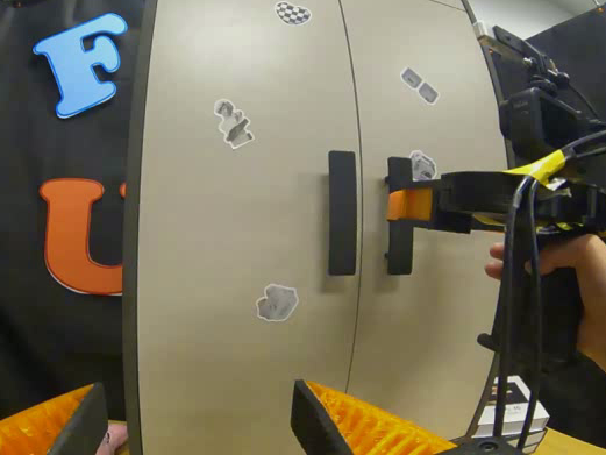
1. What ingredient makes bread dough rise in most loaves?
Yeast
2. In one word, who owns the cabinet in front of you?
Unknown
3. How far does the camera sit from the spot at pixel x=366, y=412, in centimeters? Answer in a sentence.
Looking through the camera, the spot at pixel x=366, y=412 is about 12.1cm away.
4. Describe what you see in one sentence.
A beige two-door cabinet with black handles and a few stickers stands in front of me, while a hand at the right holds a black device whose orange tip is at the right door's handle.
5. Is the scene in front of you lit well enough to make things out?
Yes, it's lit well enough to see the main objects clearly.
6. Now determine: the spot at pixel x=319, y=251 or the spot at pixel x=104, y=193, which is farther from the camera? Answer in a sentence.
Between the spot at pixel x=104, y=193 and the spot at pixel x=319, y=251, the one that lies farther from the camera is the spot at pixel x=104, y=193.
7. Is the beige shoe cabinet at pixel x=237, y=269 less than 74cm away from where the picture was taken?
Yes.
8. Roughly how much farther back than the spot at pixel x=341, y=165 is the spot at pixel x=462, y=20, in centimeters? Answer in a sentence.
With the spot at pixel x=341, y=165 set to zero depth, the spot at pixel x=462, y=20 sits at 8.8cm.
